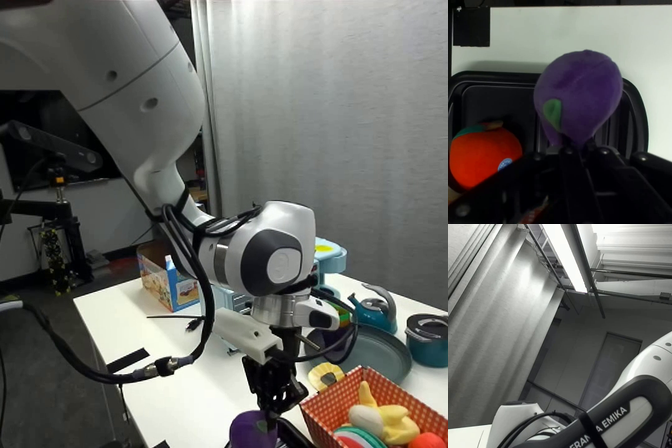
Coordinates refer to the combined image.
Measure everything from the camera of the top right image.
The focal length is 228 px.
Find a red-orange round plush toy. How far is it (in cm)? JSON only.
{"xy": [482, 155], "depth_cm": 24.1}
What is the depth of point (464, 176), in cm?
24.6
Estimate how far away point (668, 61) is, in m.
0.285
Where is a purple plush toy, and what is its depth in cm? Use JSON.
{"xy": [580, 90], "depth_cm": 13.9}
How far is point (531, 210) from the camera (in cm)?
11.9
